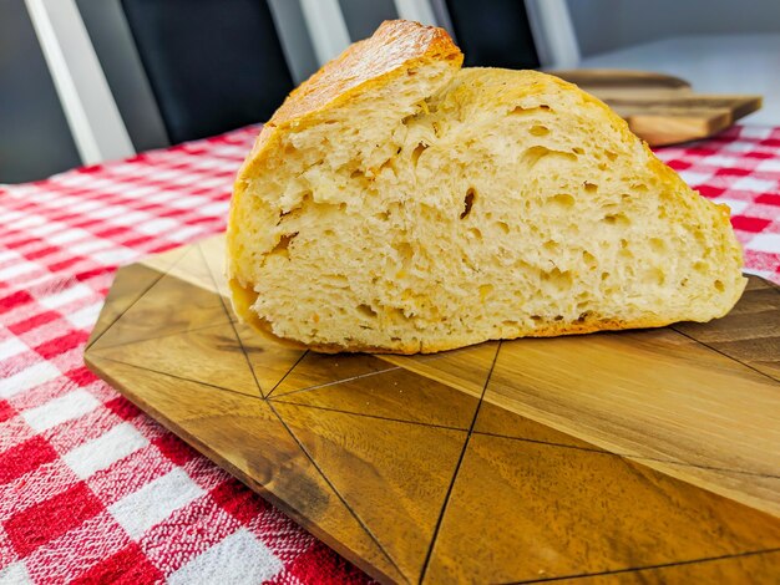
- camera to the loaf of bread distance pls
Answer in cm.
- The loaf of bread sits 43.2 cm from the camera.
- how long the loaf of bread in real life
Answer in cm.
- In the real world, the longest dimension of the loaf of bread is about 20.4 cm.
